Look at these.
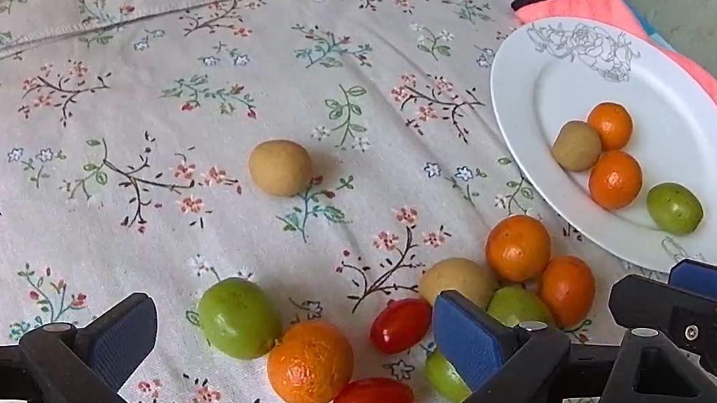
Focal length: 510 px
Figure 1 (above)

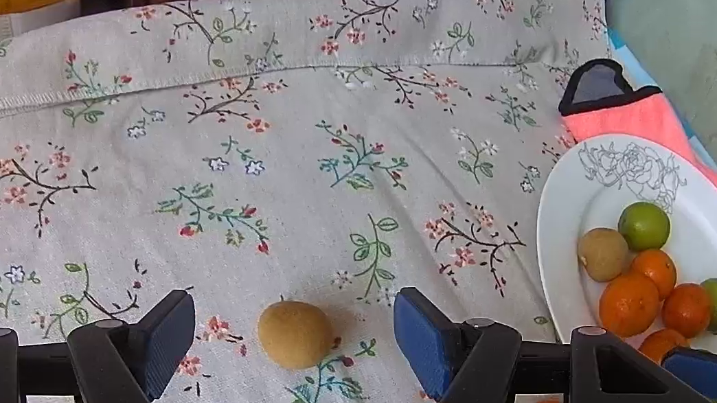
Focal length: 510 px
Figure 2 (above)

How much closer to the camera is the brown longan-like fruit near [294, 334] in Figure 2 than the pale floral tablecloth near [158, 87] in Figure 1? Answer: 9.5 cm.
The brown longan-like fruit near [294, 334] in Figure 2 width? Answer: 2.9 cm.
